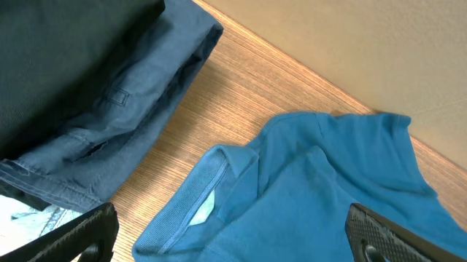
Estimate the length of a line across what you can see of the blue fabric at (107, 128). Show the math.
Physical size ~ 22.8 cm
Opposite edges: (38, 197), (216, 21)
Size in the image = sqrt((216 - 38)**2 + (197 - 21)**2) = 250 px
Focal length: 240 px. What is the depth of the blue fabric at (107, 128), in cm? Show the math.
Distance from the camera = focal length * physical size / size in the image = 240 * 22.8 / 250 = 21.9 cm
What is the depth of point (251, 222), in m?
0.30
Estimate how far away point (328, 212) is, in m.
0.34
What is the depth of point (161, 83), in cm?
21.9
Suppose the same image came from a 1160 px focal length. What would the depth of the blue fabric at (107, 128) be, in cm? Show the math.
Distance from the camera = focal length * physical size / size in the image = 1160 * 22.8 / 250 = 105.8 cm
